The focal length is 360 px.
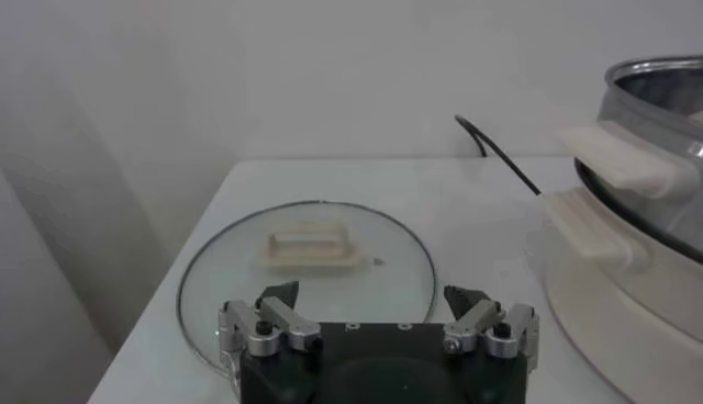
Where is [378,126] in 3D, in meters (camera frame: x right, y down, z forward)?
(0.043, -0.131, 0.616)

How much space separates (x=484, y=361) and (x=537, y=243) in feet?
1.20

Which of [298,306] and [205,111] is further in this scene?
[205,111]

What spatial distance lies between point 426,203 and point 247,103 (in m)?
0.33

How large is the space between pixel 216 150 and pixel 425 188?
1.191 feet

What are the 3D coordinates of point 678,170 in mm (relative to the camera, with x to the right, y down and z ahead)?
(190, -19, 209)

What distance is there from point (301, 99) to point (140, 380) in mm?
437

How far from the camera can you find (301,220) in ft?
1.58

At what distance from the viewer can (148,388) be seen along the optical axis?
0.987 feet

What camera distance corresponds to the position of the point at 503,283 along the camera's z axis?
1.306ft

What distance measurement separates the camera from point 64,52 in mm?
534

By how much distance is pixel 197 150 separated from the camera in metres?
0.63

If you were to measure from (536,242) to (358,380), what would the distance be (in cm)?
40.5

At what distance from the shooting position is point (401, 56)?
0.56 m

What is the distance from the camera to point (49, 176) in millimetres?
642

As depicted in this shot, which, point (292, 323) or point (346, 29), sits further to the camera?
point (346, 29)

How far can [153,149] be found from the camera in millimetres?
623

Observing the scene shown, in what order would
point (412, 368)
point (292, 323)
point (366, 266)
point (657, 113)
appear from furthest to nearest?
point (366, 266)
point (657, 113)
point (292, 323)
point (412, 368)

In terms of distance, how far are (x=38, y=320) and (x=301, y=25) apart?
60.6 cm

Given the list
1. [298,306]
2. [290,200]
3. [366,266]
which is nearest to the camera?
[298,306]

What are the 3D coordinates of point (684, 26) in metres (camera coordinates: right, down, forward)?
(0.497, -0.265, 0.539)

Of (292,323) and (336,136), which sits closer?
(292,323)

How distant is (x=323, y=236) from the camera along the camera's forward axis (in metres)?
0.37
